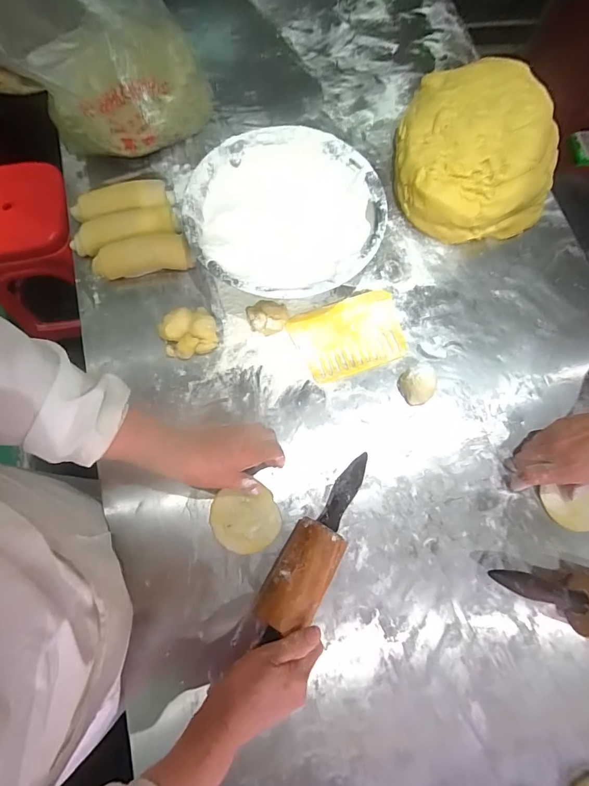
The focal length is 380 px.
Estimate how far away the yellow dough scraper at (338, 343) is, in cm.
57.0
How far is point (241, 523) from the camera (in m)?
0.487
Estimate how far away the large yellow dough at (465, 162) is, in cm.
60.4
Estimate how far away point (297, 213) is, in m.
0.534
